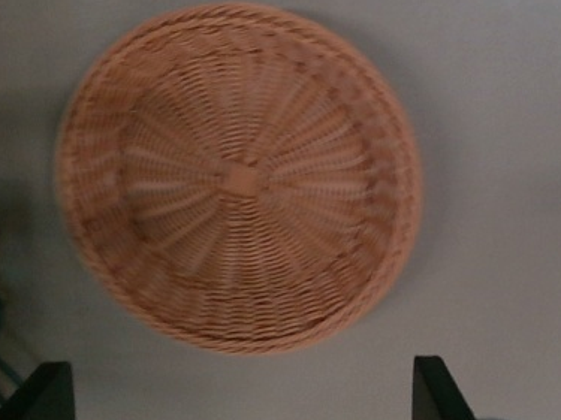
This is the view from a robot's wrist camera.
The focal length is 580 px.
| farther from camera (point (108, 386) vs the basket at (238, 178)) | point (108, 386) |
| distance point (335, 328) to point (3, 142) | 13.4 inches |
